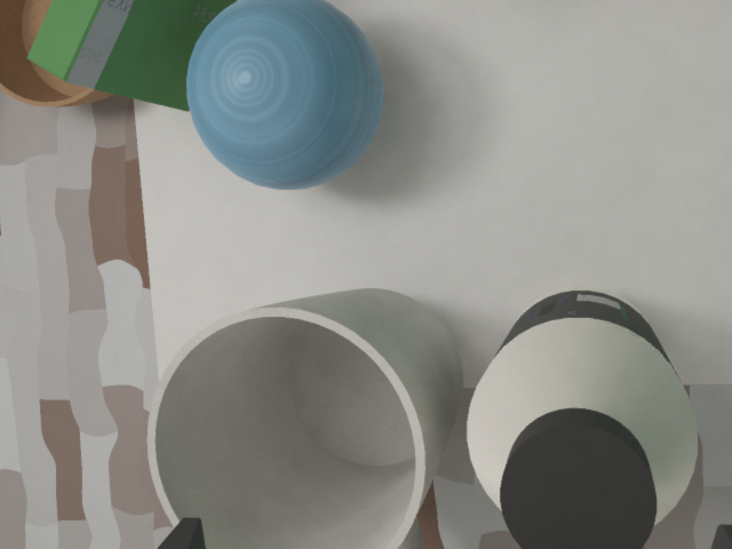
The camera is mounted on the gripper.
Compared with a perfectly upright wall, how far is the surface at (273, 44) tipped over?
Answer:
67°.
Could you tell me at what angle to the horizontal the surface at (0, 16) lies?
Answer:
77°.
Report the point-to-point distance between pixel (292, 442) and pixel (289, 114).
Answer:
0.13 m.
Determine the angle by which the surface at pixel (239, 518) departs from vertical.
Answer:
2°.
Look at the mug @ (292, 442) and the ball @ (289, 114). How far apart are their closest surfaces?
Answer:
0.04 m.
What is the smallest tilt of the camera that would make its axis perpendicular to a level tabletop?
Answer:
17°.
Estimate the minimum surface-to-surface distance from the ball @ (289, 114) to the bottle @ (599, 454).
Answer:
0.08 m.
